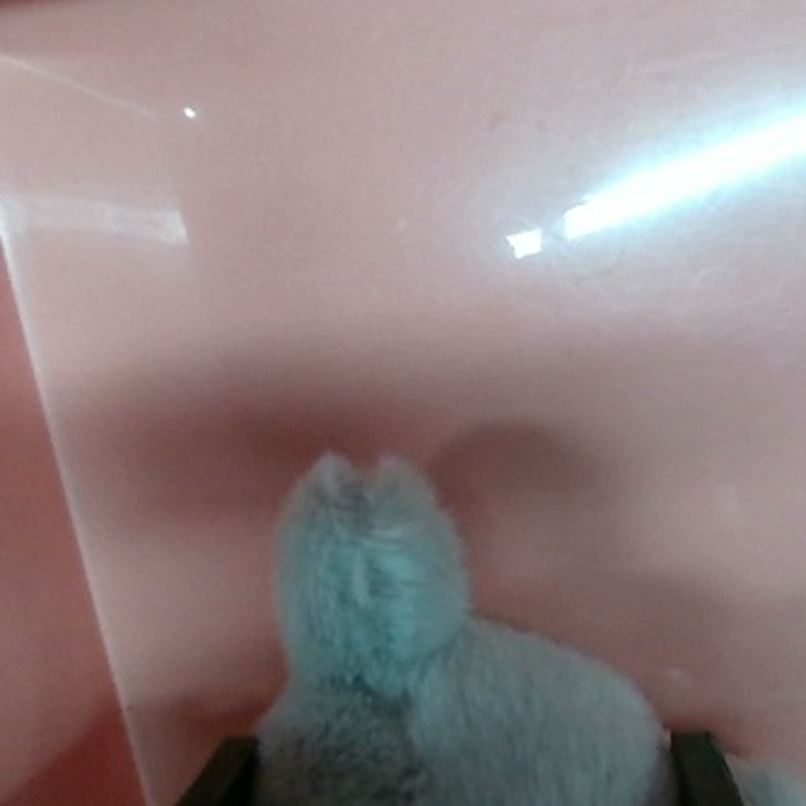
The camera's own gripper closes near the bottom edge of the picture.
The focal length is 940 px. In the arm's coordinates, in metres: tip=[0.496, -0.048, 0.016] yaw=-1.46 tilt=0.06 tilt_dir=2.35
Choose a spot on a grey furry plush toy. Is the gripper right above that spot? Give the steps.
Grey furry plush toy: pixel (450, 717)
Where the gripper would land: (467, 770)
Error right in the image ≈ 0.000 m
Error up in the image ≈ 0.022 m
Image right, in the arm's axes = (cos(yaw), sin(yaw)) = (cos(-1.46), sin(-1.46)) = (0.111, -0.994)
Image up, in the arm's axes = (-sin(yaw), cos(yaw)) = (0.994, 0.111)
Move = error right × image right + error up × image up = 0.000 × (0.111, -0.994) + 0.022 × (0.994, 0.111) = (0.022, 0.002) m
Goal = tip + move = (0.496, -0.048) + (0.022, 0.002) = (0.518, -0.046) m
Distance to move = √(0.022² + 0.002²) = 0.022 m
Lined up (within 0.02 m)? 0.022 ≥ 0.02, so no
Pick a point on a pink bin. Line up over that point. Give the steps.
Pink bin: pixel (766, 331)
Where the gripper would land: (467, 770)
Error right in the image ≈ 0.054 m
Error up in the image ≈ 0.076 m
Image right, in the arm's axes = (cos(yaw), sin(yaw)) = (cos(-1.46), sin(-1.46)) = (0.111, -0.994)
Image up, in the arm's axes = (-sin(yaw), cos(yaw)) = (0.994, 0.111)
Move = error right × image right + error up × image up = 0.054 × (0.111, -0.994) + 0.076 × (0.994, 0.111) = (0.082, -0.045) m
Goal = tip + move = (0.496, -0.048) + (0.082, -0.045) = (0.578, -0.093) m
Distance to move = √(0.082² + (-0.045)²) = 0.094 m
Lined up to begin with (within 0.02 m)? 0.094 ≥ 0.02, so no
